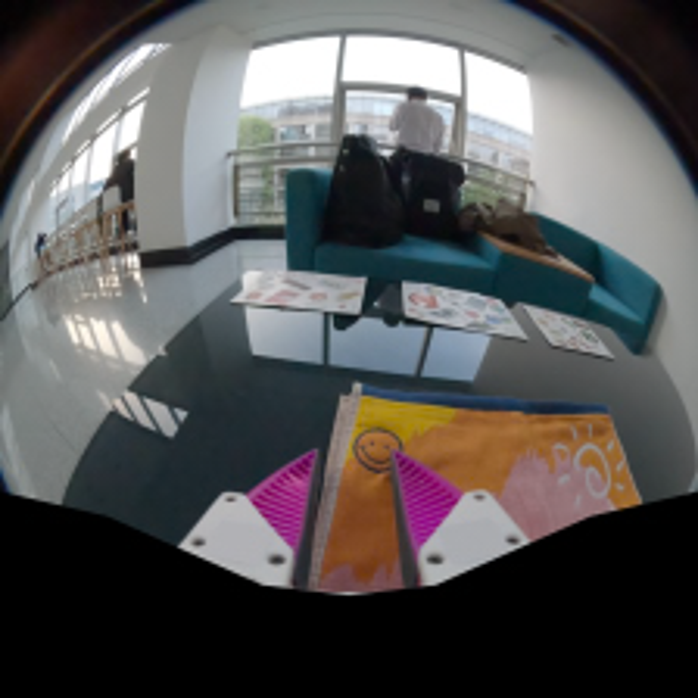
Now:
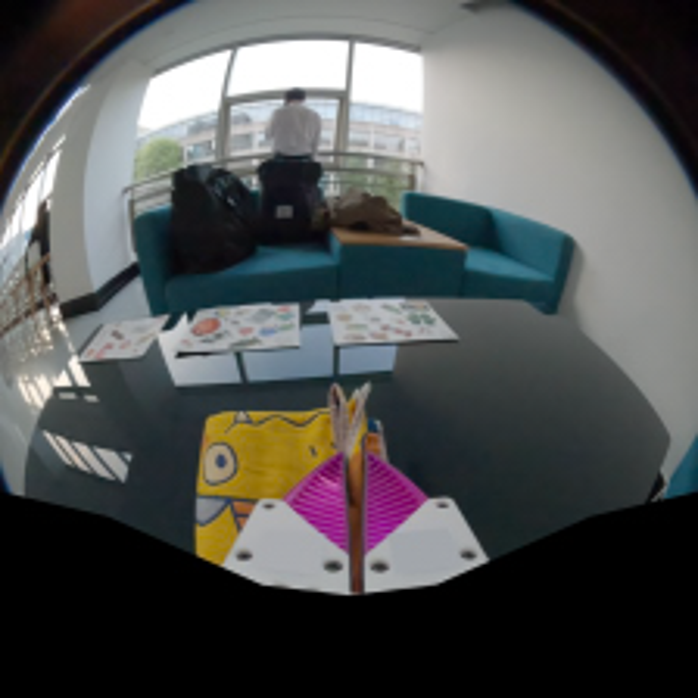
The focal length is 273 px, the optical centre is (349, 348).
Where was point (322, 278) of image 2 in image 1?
[480, 279]
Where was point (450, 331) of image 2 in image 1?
[608, 352]
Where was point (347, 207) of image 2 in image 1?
[504, 217]
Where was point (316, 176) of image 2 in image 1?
[461, 178]
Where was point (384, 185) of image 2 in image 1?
[496, 197]
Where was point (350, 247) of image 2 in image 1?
[508, 256]
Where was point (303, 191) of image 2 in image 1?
[451, 190]
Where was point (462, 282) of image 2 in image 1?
[586, 307]
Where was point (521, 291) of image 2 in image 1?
[622, 328]
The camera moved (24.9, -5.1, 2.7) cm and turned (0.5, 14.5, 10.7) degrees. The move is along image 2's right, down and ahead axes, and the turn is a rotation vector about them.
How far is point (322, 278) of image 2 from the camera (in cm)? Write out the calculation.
In image 1: (480, 279)
Lens distortion: too large to triangulate
Depth by eye ≈ 83.9 cm
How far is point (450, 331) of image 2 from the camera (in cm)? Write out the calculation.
In image 1: (608, 352)
Lens distortion: too large to triangulate
Depth by eye ≈ 45.8 cm
